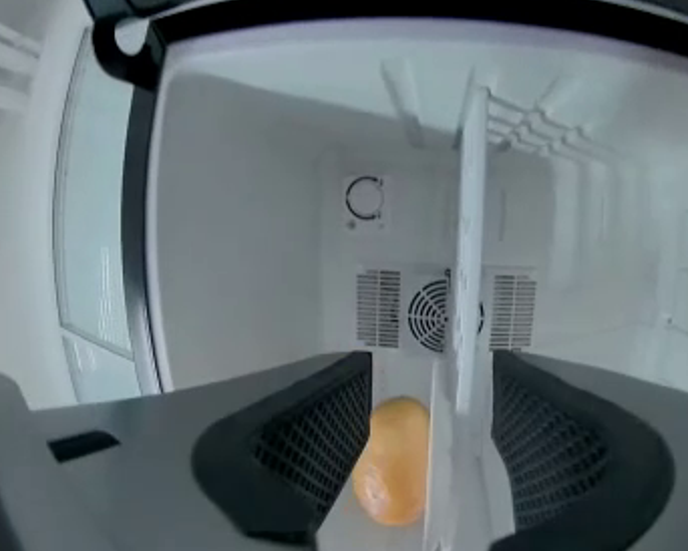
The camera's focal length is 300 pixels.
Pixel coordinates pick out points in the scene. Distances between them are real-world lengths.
The straight-line distance between the spot at [451, 254] and the spot at [578, 127] is 18 centimeters.
The spot at [656, 236] sits 21 centimeters from the camera.
The depth of the spot at [578, 127] is 14 centimeters.
Seen from the camera, the spot at [451, 254] lies at a depth of 30 centimeters.
The spot at [634, 51] and the spot at [606, 232] are 25 centimeters apart.
Along the camera's viewing axis, the spot at [556, 238] is 26 centimeters out.
As for the spot at [608, 326] and the spot at [634, 51], the farther away is the spot at [608, 326].
